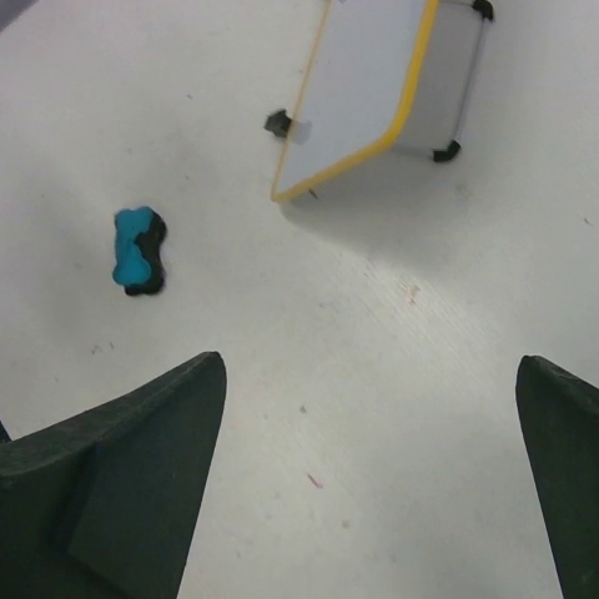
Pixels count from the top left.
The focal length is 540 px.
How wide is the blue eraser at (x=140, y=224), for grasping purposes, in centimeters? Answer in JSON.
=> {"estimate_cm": 3.6}
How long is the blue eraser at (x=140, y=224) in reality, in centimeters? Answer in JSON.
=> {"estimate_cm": 7.7}
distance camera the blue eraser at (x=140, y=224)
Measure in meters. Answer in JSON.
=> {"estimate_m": 0.472}
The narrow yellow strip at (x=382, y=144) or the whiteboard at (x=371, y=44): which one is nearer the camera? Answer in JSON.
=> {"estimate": "narrow yellow strip"}
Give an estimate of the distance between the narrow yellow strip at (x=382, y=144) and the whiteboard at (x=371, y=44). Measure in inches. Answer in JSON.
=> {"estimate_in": 3.9}
